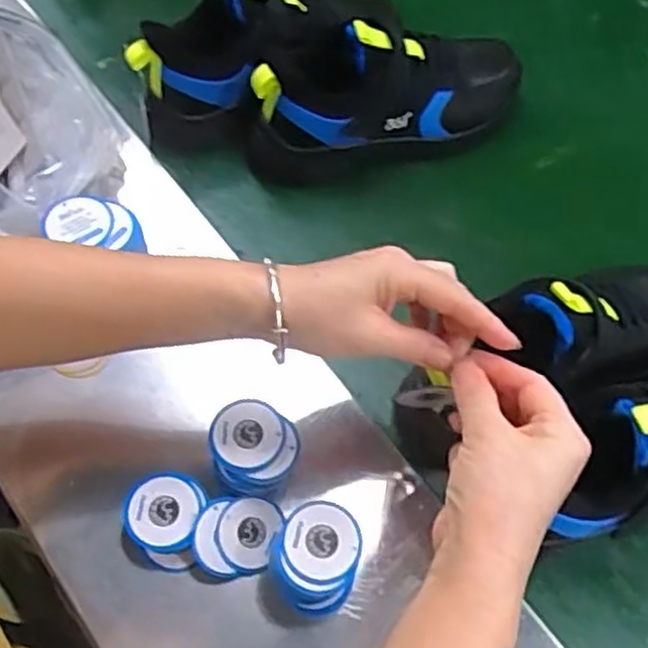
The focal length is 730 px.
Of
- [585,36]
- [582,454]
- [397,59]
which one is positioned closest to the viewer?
[582,454]

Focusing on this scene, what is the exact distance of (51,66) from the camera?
21.67 inches

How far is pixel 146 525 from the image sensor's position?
460mm

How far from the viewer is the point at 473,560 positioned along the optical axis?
33.9cm

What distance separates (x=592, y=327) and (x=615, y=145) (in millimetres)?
275

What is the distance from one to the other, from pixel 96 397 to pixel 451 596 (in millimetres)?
303

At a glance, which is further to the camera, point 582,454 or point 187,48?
point 187,48

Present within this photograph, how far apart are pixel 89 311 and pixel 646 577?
42.1cm

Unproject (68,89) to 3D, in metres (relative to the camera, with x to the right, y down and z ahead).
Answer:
(-0.194, -0.178, 0.548)

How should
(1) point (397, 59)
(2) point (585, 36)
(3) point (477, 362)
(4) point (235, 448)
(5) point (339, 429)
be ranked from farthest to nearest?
(2) point (585, 36) → (1) point (397, 59) → (5) point (339, 429) → (4) point (235, 448) → (3) point (477, 362)

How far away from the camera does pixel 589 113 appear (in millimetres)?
692

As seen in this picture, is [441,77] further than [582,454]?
Yes

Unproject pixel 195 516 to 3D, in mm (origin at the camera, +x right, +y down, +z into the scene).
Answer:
(-83, 124, 465)

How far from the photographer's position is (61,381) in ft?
1.713

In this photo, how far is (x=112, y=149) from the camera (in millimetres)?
602

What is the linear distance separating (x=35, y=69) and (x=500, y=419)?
0.430 m

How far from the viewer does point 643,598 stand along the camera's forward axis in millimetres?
516

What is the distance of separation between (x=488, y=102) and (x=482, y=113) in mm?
13

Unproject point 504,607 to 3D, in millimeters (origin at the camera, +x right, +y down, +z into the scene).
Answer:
(81, 127, 329)

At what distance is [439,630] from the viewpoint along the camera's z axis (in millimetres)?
331

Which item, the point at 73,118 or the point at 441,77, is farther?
the point at 441,77

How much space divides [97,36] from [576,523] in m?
0.596

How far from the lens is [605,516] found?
463mm
